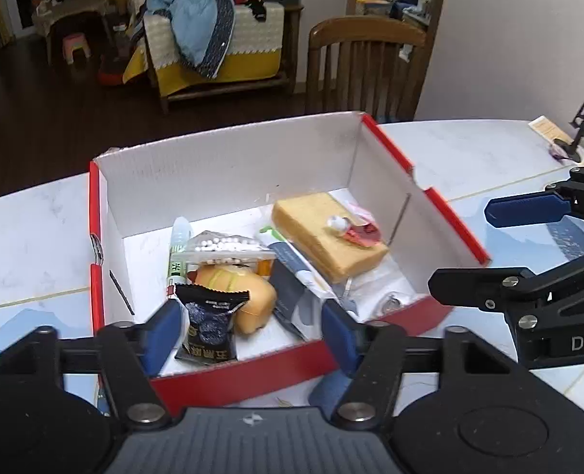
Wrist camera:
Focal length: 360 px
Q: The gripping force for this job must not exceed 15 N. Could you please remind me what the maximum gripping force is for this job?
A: 15 N
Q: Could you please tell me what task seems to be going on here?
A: The gripper seems to be picking items from, or placing them into, an open box on a table.
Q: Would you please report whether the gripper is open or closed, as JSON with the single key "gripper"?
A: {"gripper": "open"}
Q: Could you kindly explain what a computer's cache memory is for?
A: Cache memory keeps frequently used data close to the processor so it can be accessed faster.
Q: the box at pixel (235, 169) further than 0.5 m from cam
(Y/N)
A: N
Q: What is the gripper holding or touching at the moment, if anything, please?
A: Nothing that can be seen
